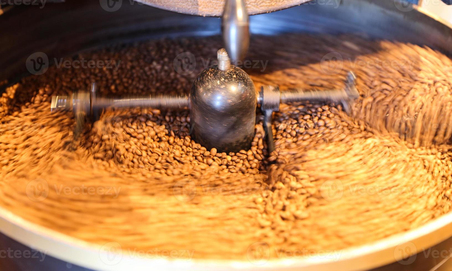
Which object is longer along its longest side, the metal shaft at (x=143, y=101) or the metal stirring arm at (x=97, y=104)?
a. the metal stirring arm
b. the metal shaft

a

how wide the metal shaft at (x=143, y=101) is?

14 mm

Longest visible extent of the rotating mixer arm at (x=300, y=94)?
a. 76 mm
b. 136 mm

b

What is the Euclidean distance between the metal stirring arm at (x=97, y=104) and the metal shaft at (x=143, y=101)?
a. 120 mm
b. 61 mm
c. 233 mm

b

